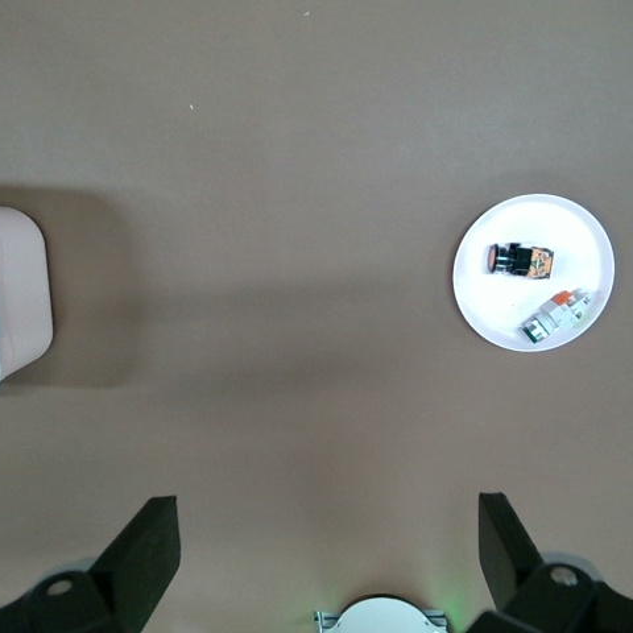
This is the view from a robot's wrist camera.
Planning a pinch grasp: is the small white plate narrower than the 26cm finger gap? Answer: Yes.
